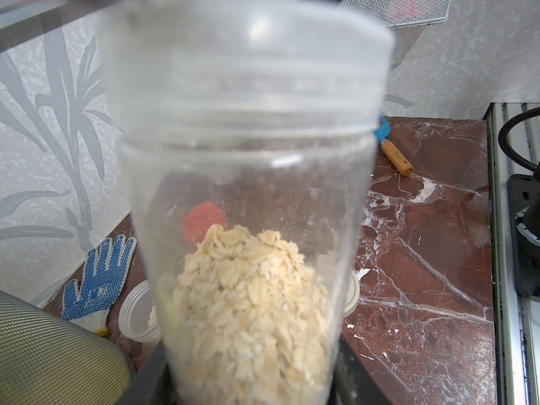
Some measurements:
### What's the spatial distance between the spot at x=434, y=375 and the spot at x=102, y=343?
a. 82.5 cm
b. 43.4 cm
b. 43.4 cm

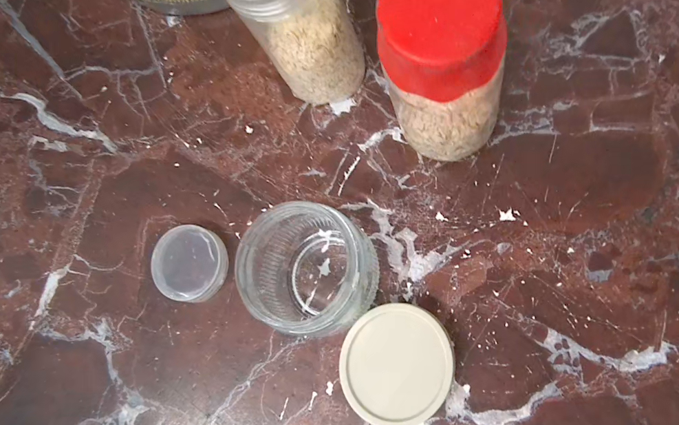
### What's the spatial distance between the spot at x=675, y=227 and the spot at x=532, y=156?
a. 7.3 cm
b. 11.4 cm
b. 11.4 cm

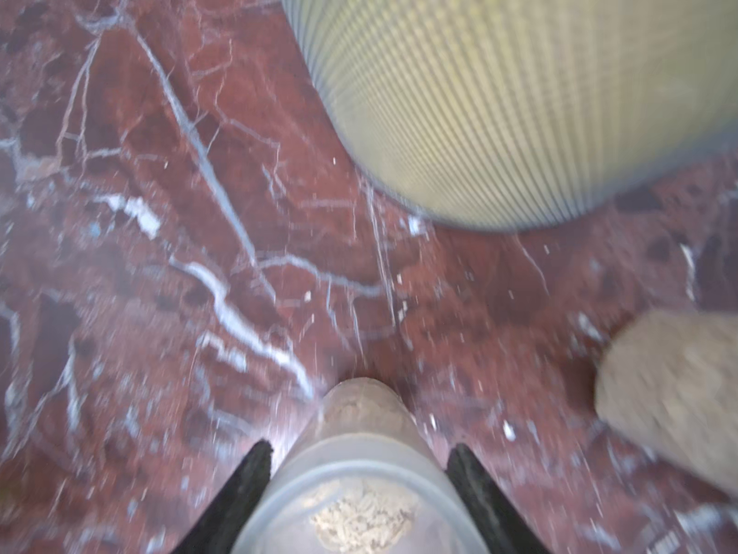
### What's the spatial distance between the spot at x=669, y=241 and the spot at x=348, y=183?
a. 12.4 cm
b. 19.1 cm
b. 19.1 cm

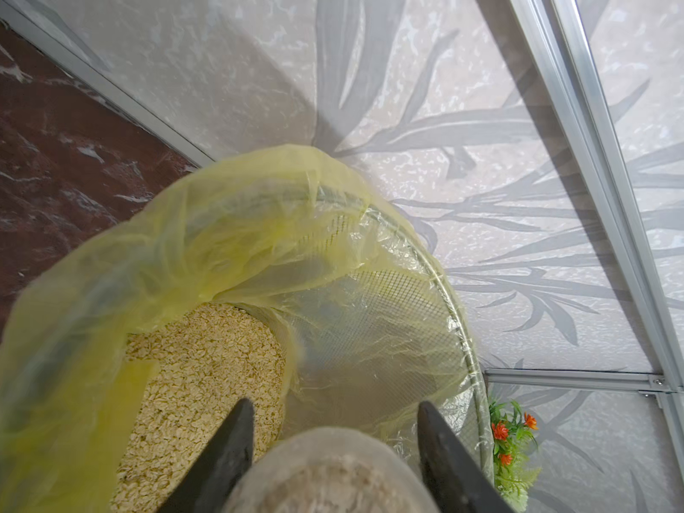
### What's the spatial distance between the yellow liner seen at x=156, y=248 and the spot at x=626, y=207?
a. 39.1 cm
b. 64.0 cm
a. 39.1 cm

